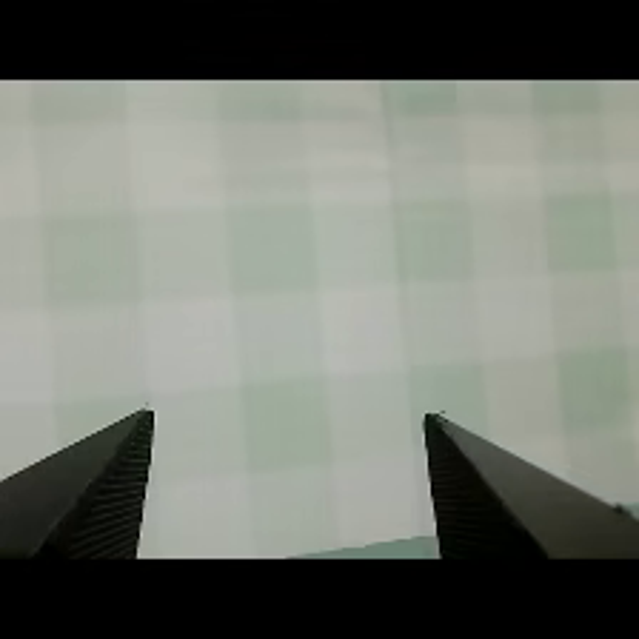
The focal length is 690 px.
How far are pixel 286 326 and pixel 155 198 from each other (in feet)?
0.27

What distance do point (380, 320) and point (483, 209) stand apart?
0.250 ft

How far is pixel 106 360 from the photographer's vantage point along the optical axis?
0.29 meters

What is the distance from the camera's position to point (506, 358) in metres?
0.34

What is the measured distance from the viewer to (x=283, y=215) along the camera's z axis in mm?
313

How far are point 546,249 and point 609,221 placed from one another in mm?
39

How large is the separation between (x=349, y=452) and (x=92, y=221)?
0.15 metres

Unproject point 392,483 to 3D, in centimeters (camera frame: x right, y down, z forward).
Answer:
(4.4, 7.1, 32.0)

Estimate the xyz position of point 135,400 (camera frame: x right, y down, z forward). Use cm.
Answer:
(-7.0, 3.0, 29.6)

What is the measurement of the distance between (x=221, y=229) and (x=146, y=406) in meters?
0.09

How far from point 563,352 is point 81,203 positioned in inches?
9.41

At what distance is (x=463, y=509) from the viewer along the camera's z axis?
4.02 inches

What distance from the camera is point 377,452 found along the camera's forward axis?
319 mm

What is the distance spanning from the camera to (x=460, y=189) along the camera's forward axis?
1.090 feet

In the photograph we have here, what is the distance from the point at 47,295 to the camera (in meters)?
0.29

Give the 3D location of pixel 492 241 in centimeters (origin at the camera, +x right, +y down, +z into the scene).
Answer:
(9.5, -4.4, 33.5)

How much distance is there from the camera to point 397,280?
1.061ft

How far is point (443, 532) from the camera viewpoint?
11.3 cm
